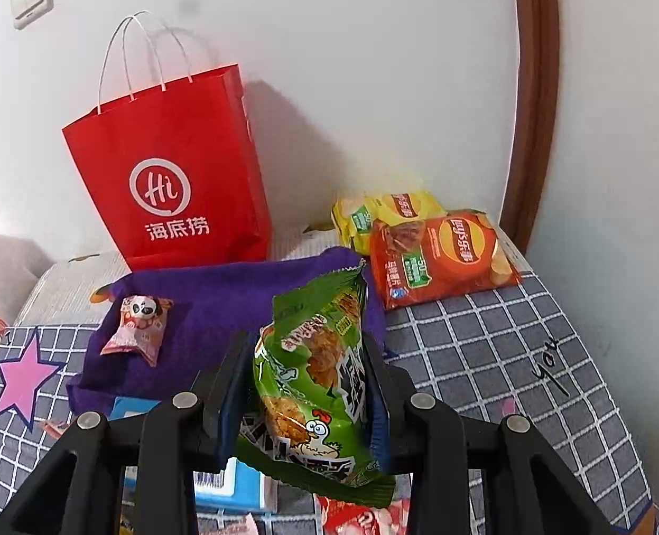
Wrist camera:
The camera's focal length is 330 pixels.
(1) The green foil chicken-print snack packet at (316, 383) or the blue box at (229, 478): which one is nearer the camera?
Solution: The green foil chicken-print snack packet.
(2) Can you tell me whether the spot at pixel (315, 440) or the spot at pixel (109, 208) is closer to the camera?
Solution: The spot at pixel (315, 440).
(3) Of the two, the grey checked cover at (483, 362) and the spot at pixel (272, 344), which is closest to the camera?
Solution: The spot at pixel (272, 344).
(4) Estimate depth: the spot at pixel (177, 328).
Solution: Approx. 38 cm.
